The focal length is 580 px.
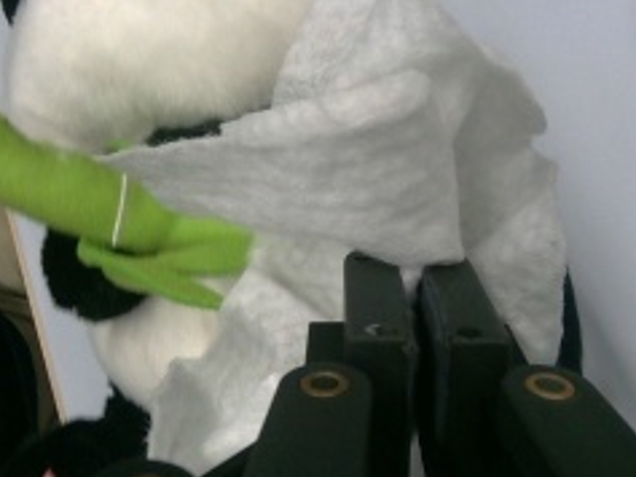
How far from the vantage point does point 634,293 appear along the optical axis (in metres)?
0.22

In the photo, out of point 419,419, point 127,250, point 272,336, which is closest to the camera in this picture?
point 419,419

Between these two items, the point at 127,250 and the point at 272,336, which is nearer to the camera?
the point at 272,336

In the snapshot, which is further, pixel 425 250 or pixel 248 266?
pixel 248 266

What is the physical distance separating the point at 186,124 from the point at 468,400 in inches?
4.41

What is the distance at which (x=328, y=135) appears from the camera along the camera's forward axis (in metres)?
0.09

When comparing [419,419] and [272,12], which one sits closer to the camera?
[419,419]

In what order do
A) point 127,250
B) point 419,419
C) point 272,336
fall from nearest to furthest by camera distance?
point 419,419 → point 272,336 → point 127,250

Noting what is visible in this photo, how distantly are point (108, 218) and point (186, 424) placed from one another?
0.188ft

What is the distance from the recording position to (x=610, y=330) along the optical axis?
0.729ft

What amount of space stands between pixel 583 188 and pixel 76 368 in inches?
9.01

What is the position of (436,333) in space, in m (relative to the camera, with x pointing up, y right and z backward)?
(-0.013, 0.017, -0.081)

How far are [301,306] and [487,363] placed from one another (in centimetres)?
4.3

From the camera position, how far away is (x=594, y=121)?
0.24 metres

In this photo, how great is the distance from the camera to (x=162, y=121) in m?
0.16

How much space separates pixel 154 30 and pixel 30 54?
3.2cm

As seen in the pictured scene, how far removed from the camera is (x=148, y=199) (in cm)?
13.0

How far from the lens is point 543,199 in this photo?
119 mm

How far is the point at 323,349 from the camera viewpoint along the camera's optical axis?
8.5 centimetres

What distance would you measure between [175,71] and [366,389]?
0.11 metres

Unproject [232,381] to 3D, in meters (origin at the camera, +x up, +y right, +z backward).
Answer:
(-0.027, -0.016, -0.109)

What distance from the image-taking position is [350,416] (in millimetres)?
64

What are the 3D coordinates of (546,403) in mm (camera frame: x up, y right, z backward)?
(-19, 26, -66)
